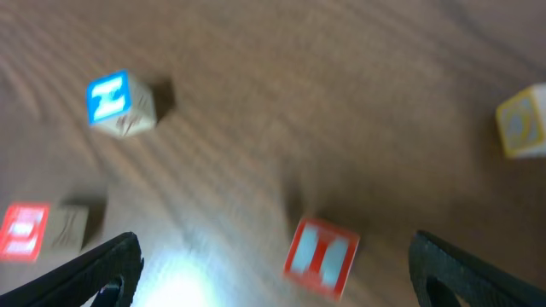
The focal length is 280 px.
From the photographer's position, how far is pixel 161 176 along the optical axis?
0.190 meters

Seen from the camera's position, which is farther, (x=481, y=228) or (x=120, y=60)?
(x=120, y=60)

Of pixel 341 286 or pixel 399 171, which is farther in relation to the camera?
pixel 399 171

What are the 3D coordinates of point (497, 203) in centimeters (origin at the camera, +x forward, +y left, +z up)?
(15.3, -12.7, -2.9)

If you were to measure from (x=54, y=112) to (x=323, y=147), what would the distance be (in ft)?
0.699

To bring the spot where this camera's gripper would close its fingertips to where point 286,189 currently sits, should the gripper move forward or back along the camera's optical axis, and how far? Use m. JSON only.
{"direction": "forward", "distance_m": 0.079}

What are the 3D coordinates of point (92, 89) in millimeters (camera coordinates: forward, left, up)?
(181, 117, 41)

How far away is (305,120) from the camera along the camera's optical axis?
0.183m

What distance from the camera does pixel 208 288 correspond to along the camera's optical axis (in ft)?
0.545

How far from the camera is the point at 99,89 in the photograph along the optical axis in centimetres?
17.9

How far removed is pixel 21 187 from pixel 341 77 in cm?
24.8

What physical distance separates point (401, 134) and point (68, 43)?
0.275 m

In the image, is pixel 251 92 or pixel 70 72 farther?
pixel 70 72

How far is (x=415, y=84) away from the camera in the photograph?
178mm

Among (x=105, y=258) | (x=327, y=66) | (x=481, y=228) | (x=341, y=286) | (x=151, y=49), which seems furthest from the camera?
(x=151, y=49)

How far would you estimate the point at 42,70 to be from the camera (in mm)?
233

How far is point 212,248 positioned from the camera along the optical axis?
6.77 inches

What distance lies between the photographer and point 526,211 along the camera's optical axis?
0.491 feet

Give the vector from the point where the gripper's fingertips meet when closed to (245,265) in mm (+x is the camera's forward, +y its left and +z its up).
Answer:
(72, 15, -34)

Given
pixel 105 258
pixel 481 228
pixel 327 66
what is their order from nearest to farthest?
1. pixel 105 258
2. pixel 481 228
3. pixel 327 66

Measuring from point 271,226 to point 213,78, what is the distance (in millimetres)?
113

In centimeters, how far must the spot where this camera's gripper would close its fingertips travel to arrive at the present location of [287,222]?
7.5

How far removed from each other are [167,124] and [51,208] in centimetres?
8.7

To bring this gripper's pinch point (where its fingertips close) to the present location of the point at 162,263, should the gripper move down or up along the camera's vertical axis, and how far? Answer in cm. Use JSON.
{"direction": "down", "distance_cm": 3.6}

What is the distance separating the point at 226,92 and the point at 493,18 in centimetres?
18.5

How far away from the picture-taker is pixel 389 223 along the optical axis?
15.9 cm

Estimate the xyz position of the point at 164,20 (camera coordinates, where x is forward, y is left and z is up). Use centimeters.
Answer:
(22.5, 8.7, 10.7)
